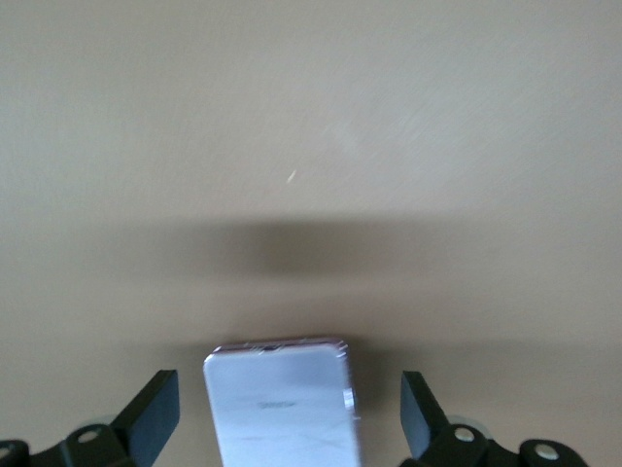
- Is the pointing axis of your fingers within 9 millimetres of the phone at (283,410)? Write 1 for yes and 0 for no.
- 0
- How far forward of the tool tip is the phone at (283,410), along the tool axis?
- About 0.4 inches along the axis.
